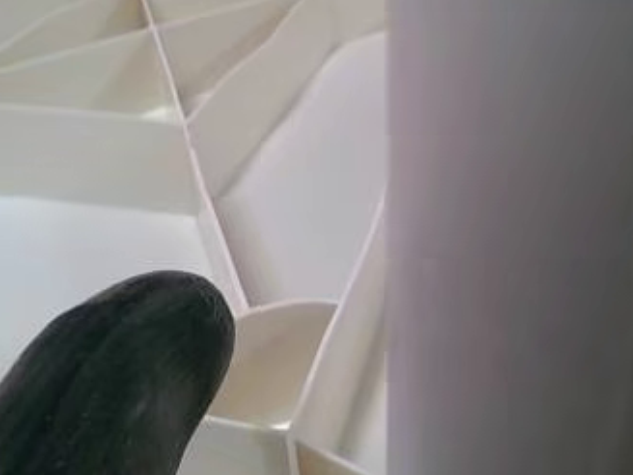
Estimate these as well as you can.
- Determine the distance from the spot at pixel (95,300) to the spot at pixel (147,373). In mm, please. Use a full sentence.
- The distance separating the spot at pixel (95,300) and the spot at pixel (147,373) is roughly 11 mm.
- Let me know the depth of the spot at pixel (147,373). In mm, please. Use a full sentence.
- From the lens, the spot at pixel (147,373) is about 77 mm away.
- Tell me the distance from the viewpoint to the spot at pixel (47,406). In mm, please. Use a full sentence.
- Seen from the camera, the spot at pixel (47,406) lies at a depth of 67 mm.
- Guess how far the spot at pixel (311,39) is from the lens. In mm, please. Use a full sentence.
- The spot at pixel (311,39) lies at roughly 340 mm from the camera.
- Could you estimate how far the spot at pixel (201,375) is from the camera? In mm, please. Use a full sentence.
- Seen from the camera, the spot at pixel (201,375) lies at a depth of 86 mm.
